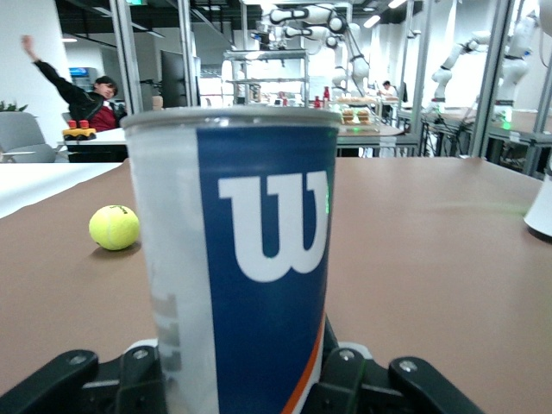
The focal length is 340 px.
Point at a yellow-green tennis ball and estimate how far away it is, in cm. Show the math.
Position in the image: (114, 226)
Endpoints: (114, 205), (114, 249)
Size in the image = 249 - 205 = 44 px
Physical size ≈ 6.4 cm
Distance = focal length · physical size / size in the image = 340 · 6.4 / 44 = 49.5 cm
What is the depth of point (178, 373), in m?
0.091
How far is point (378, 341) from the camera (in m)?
0.308
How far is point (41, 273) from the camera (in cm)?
43.7
